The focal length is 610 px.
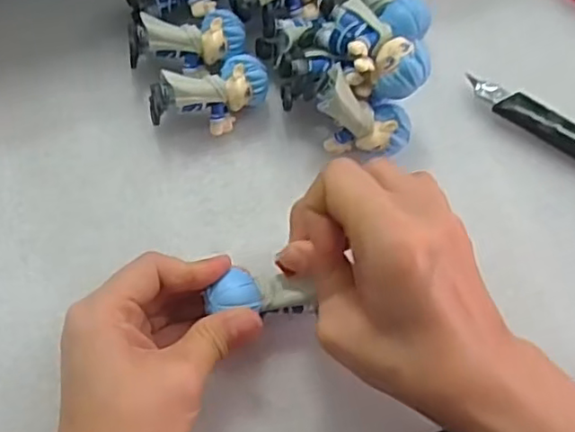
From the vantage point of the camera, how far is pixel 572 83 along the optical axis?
0.39 m

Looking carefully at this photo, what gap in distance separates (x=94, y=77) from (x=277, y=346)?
17.8 cm

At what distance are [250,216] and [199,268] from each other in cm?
6.6

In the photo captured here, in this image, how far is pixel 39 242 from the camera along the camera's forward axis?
11.75 inches

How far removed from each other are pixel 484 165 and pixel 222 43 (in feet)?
0.51

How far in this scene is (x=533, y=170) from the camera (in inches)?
14.14

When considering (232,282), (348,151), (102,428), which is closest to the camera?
(102,428)

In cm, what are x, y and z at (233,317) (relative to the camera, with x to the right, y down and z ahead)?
(-2.5, 4.5, 26.5)

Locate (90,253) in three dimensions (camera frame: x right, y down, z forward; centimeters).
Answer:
(-10.2, 1.9, 30.2)

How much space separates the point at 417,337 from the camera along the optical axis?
0.24 metres

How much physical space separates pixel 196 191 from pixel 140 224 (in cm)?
3.5

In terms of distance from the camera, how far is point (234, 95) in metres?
0.33

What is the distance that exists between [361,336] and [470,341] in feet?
0.13

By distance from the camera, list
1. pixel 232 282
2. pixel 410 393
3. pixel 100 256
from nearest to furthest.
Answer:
pixel 410 393
pixel 232 282
pixel 100 256

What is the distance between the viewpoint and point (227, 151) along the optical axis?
1.107 ft

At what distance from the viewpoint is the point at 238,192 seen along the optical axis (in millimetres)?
330

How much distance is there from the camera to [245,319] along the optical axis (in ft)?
0.87

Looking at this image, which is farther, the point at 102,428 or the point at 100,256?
the point at 100,256

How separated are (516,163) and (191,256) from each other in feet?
0.59

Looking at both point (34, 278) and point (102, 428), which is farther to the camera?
point (34, 278)

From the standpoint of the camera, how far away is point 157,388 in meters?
0.23

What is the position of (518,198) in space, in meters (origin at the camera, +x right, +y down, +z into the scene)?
(0.119, -0.007, 0.355)

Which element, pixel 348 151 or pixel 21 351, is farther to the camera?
pixel 348 151
